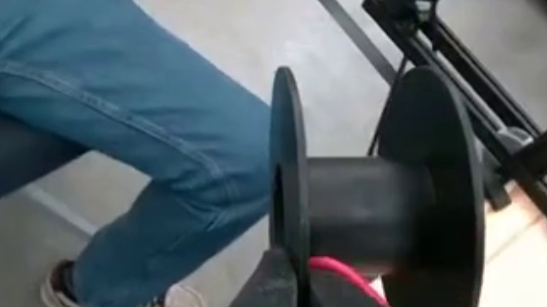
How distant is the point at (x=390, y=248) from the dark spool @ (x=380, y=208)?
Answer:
around 1.0 centimetres
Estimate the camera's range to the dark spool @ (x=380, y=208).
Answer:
around 12.7 centimetres
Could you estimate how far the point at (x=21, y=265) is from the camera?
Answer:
around 107.1 centimetres
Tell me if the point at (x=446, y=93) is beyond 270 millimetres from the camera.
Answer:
no
